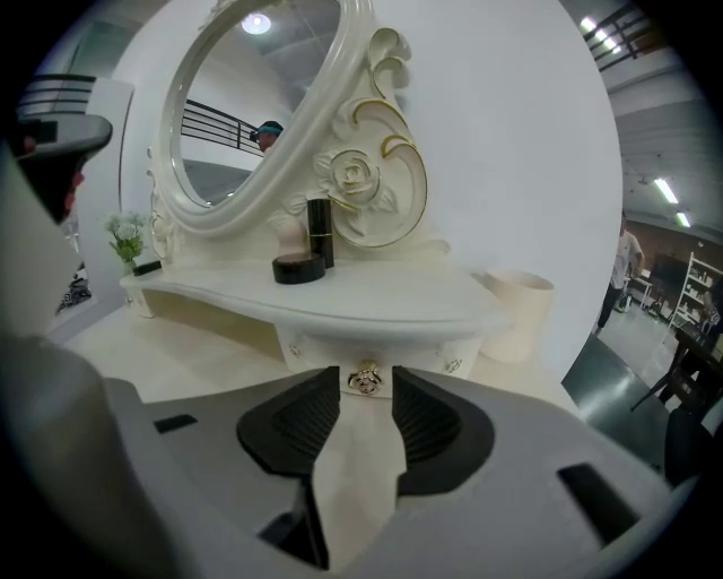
If I'm looking through this camera, how far away is point (420, 325)? Give it in cm. A rough figure will do. Write numbers in words.
=> nine centimetres
What depth does the camera see point (418, 385) at? Give it in cm. A rough figure will do. Write numbers in words.
=> eight centimetres
Compute the norm of the vector from point (286, 227) to point (355, 286). Give it in cm. A rough figure will do. Write numbers in words.
=> eleven centimetres
Which has more distance from the camera: point (355, 286) or point (286, 227)?
=> point (286, 227)
From where this photo was taken, how far away is point (324, 225)? Give it in cm. A rough figure will do. Write numbers in words.
=> seventeen centimetres
